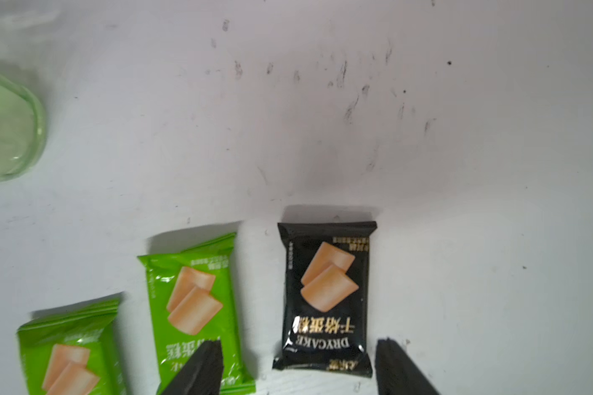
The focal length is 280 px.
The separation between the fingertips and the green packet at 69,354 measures 131 mm.
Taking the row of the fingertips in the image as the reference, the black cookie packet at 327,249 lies above it.
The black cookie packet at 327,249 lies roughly 58 mm from the fingertips.
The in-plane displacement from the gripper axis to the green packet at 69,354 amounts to 117 mm to the left and 47 mm down.
